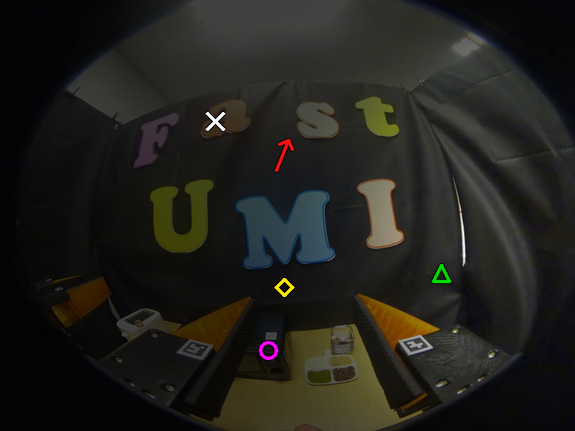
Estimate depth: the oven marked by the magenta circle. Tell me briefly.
It's 35.3 centimetres away.
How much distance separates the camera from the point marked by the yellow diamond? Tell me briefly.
I'd estimate 69.3 centimetres.
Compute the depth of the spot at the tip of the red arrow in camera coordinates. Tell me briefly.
About 73.4 centimetres from the camera.
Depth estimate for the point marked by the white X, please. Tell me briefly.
Estimated at 75.6 centimetres.
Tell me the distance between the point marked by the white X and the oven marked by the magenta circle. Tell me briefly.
Estimated: 100.4 centimetres.
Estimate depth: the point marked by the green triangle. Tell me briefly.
About 60.1 centimetres.
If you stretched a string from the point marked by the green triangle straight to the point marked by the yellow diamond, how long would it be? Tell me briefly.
Around 69.3 centimetres.
